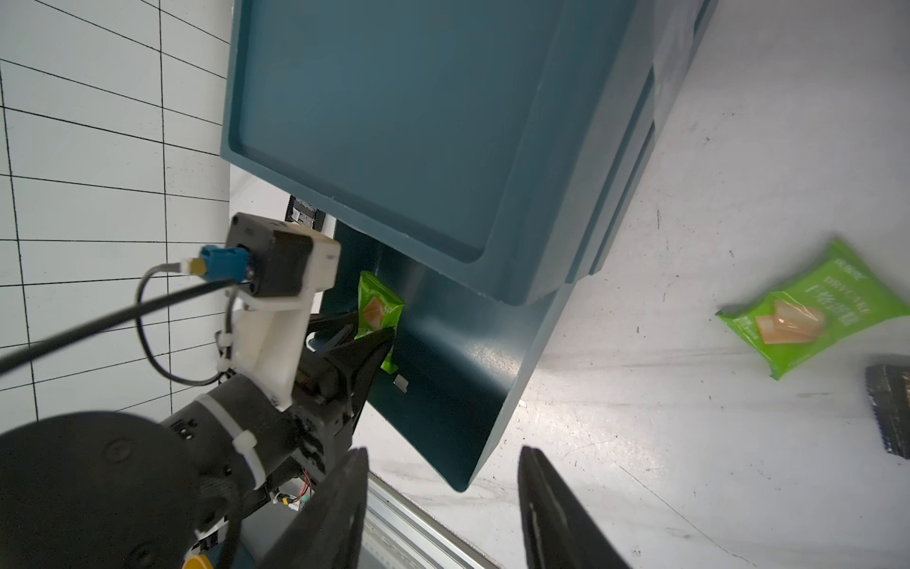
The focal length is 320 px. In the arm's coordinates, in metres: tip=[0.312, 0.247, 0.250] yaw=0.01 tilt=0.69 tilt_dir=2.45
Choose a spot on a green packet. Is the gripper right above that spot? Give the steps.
Green packet: pixel (801, 326)
Where the gripper would land: (582, 336)
Gap right in the picture ≈ 0.133 m
Gap up in the picture ≈ 0.023 m
Picture right, in the arm's axes = (cos(yaw), sin(yaw)) = (cos(0.01), sin(0.01)) = (1.000, 0.010)
Picture up, in the arm's axes = (-sin(yaw), cos(yaw)) = (-0.010, 1.000)
Move = gap right × picture right + gap up × picture up = 0.133 × (1.000, 0.010) + 0.023 × (-0.010, 1.000) = (0.133, 0.024) m
Target = tip + move = (0.312, 0.247) + (0.133, 0.024) = (0.445, 0.271) m
Distance to move = √(0.133² + 0.024²) = 0.135 m
Lined up (within 0.02 m)? 0.135 ≥ 0.02, so no
